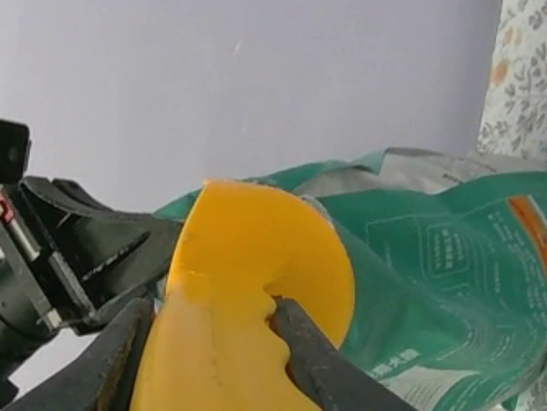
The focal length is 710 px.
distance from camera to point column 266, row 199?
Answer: 17.8 centimeters
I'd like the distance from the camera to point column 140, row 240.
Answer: 40.3 centimeters
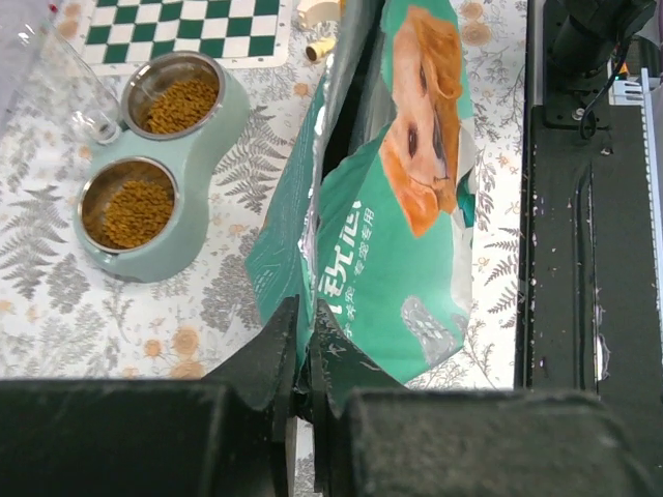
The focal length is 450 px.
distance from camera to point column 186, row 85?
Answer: 58.3 centimeters
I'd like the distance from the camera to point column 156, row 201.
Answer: 52.7 centimeters
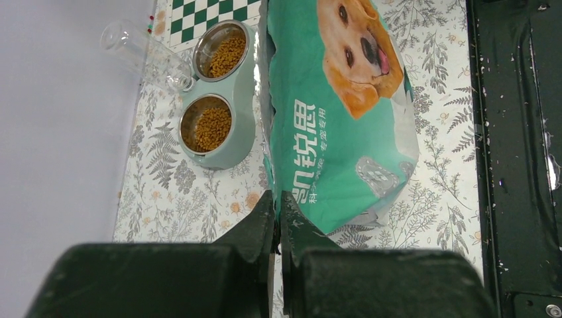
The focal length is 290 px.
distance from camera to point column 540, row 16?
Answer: 39.6 centimeters
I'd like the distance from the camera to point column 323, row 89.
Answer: 18.4 centimeters
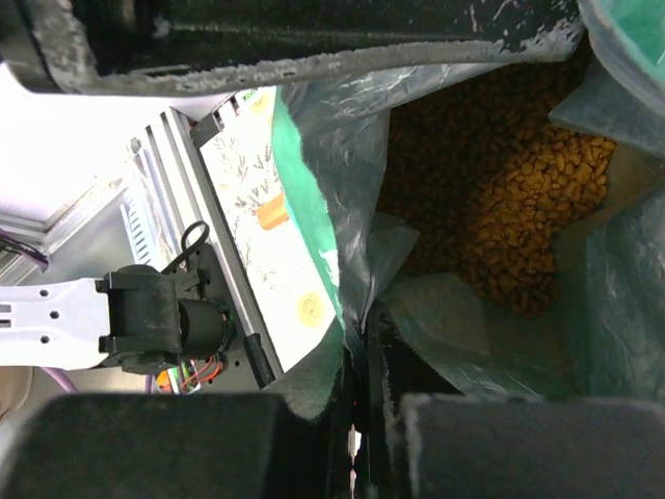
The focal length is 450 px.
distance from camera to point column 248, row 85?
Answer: 6.7 centimeters
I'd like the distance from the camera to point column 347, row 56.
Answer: 7.0 centimeters
